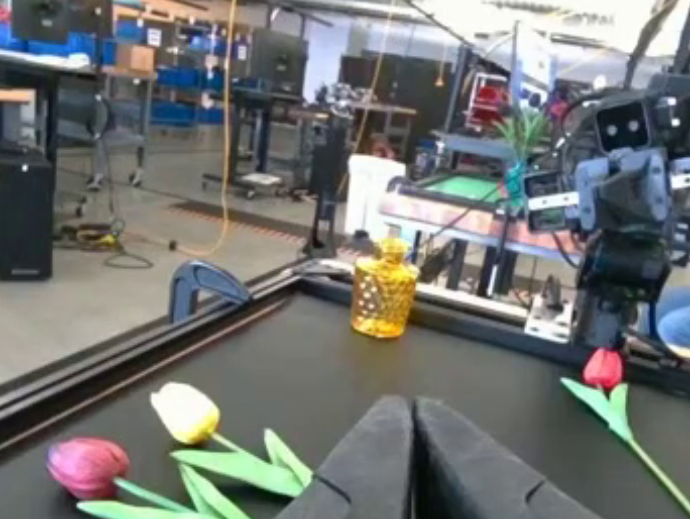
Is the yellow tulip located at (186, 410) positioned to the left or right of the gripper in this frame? The side of the gripper that the yellow tulip located at (186, 410) is on is the left.
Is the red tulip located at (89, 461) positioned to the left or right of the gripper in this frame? The side of the gripper that the red tulip located at (89, 461) is on is the left.
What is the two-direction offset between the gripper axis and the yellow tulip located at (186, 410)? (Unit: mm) Aligning the claw with the yellow tulip located at (186, 410) in the end effector's frame takes 124mm left and 154mm down.
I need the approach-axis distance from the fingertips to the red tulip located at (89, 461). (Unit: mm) The gripper's remaining advance to be level with the red tulip located at (89, 461) is 217mm.
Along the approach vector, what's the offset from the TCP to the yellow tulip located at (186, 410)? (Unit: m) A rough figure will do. In the pointing direction, the distance still to close between the jaws and the yellow tulip located at (186, 410) is 0.29m.
